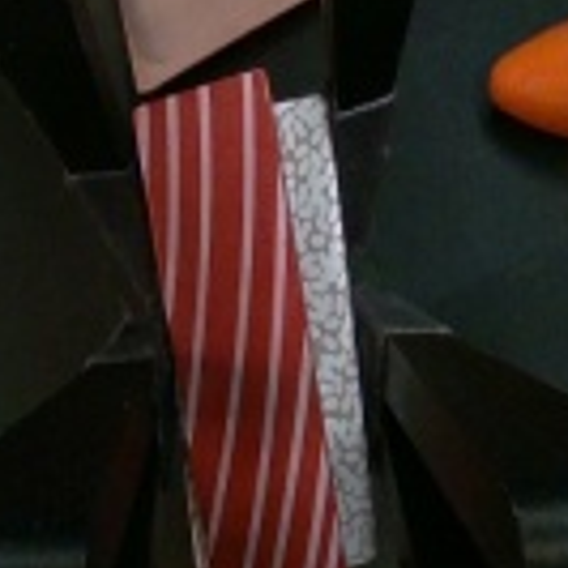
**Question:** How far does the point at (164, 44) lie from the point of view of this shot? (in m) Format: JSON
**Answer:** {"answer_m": 0.294}

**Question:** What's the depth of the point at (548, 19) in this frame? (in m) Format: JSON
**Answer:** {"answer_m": 0.258}

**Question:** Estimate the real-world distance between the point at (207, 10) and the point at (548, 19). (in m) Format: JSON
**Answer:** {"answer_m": 0.139}

